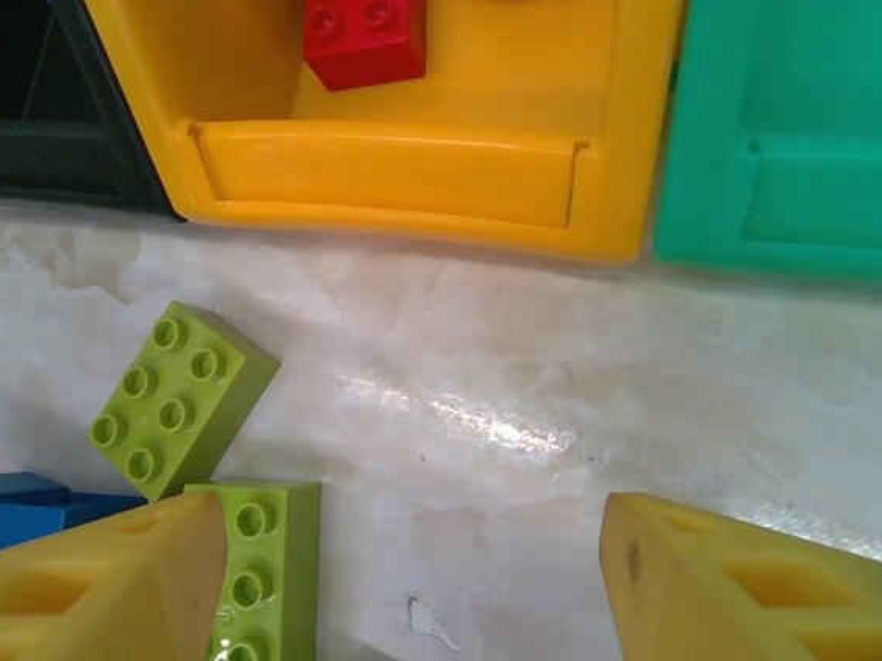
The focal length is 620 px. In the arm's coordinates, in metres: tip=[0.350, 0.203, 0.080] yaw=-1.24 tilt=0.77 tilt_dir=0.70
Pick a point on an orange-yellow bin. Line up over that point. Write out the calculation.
Orange-yellow bin: pixel (523, 144)
Going straight down, the gripper lands at: (501, 496)
Offset right in the picture ≈ 0.016 m
Offset up in the picture ≈ 0.073 m
Picture right, in the arm's axes = (cos(yaw), sin(yaw)) = (cos(-1.24), sin(-1.24)) = (0.325, -0.946)
Picture up, in the arm's axes = (-sin(yaw), cos(yaw)) = (0.946, 0.325)
Move = offset right × picture right + offset up × picture up = 0.016 × (0.325, -0.946) + 0.073 × (0.946, 0.325) = (0.074, 0.009) m
Goal = tip + move = (0.350, 0.203) + (0.074, 0.009) = (0.424, 0.212) m
Distance to move = √(0.074² + 0.009²) = 0.075 m
Lined up before the move (within 0.02 m)? 0.075 ≥ 0.02, so no
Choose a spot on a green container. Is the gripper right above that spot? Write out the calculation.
Green container: pixel (787, 180)
Going straight down, the gripper lands at: (501, 496)
Offset right in the picture ≈ 0.063 m
Offset up in the picture ≈ 0.059 m
Picture right, in the arm's axes = (cos(yaw), sin(yaw)) = (cos(-1.24), sin(-1.24)) = (0.325, -0.946)
Picture up, in the arm's axes = (-sin(yaw), cos(yaw)) = (0.946, 0.325)
Move = offset right × picture right + offset up × picture up = 0.063 × (0.325, -0.946) + 0.059 × (0.946, 0.325) = (0.076, -0.040) m
Goal = tip + move = (0.350, 0.203) + (0.076, -0.040) = (0.426, 0.163) m
Distance to move = √(0.076² + (-0.040)²) = 0.086 m
Lined up (within 0.02 m)? 0.086 ≥ 0.02, so no
